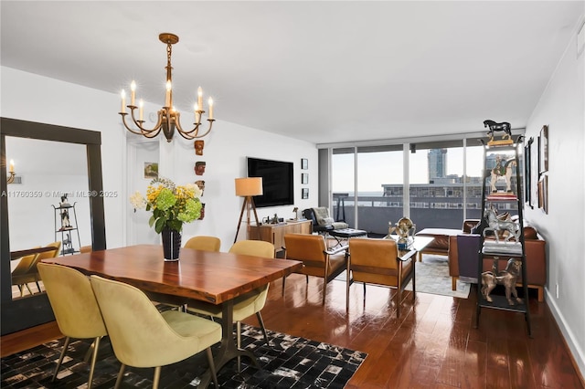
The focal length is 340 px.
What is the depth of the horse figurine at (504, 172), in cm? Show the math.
Edges: (500, 155), (494, 191)
True span ≈ 36.4 cm
Span in the image = √((500 - 494)² + (191 - 155)²) = 36 px
Distance = focal length × true span / span in the image = 340 × 36.4 / 36 = 343.8 cm
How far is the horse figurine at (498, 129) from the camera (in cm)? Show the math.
Edges: (483, 126), (511, 126)
True span ≈ 26.8 cm
Span in the image = 511 - 483 = 28 px
Distance = focal length × true span / span in the image = 340 × 26.8 / 28 = 325.4 cm
